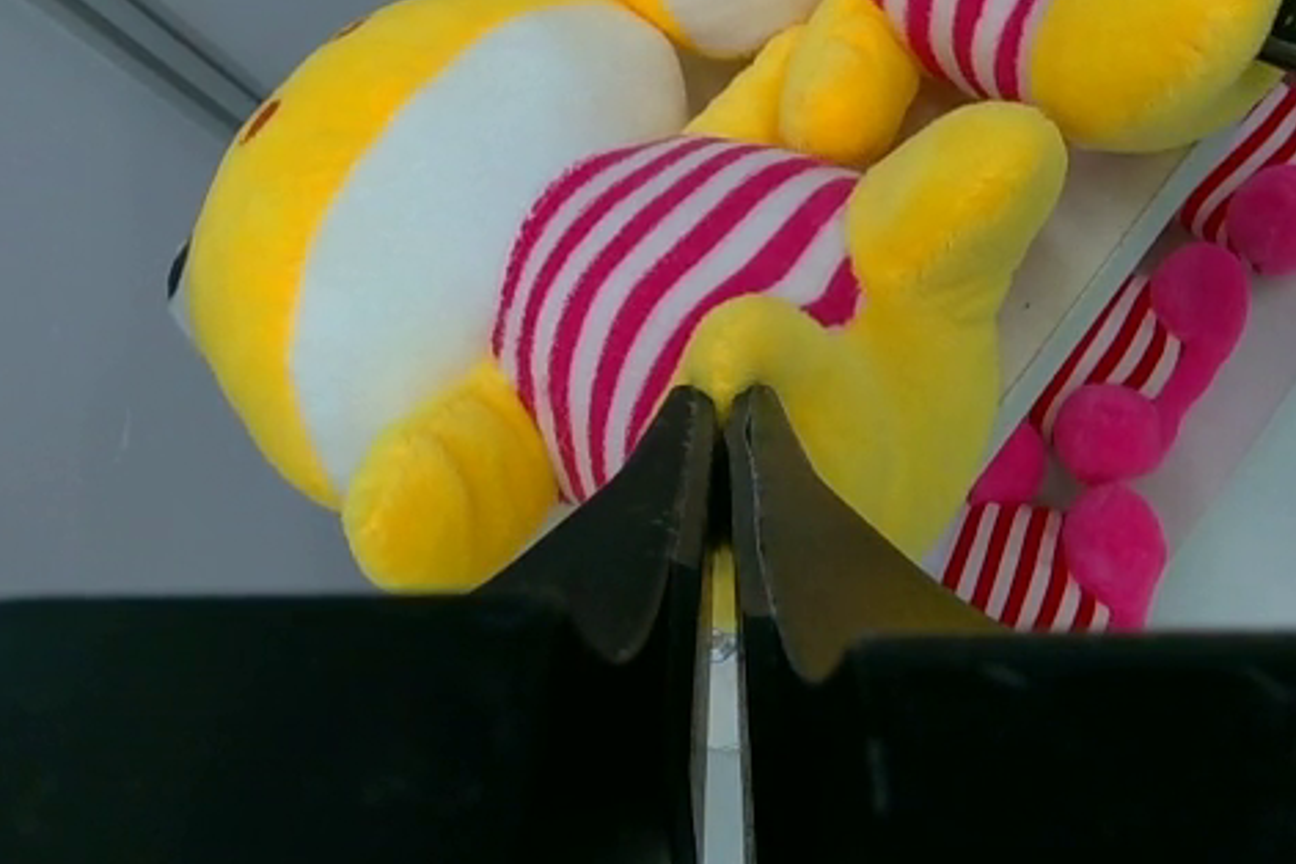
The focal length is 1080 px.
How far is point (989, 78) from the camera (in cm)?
19.8
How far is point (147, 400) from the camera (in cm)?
48.6
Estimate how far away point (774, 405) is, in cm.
13.4
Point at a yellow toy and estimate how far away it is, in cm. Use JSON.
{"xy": [466, 249], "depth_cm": 20.4}
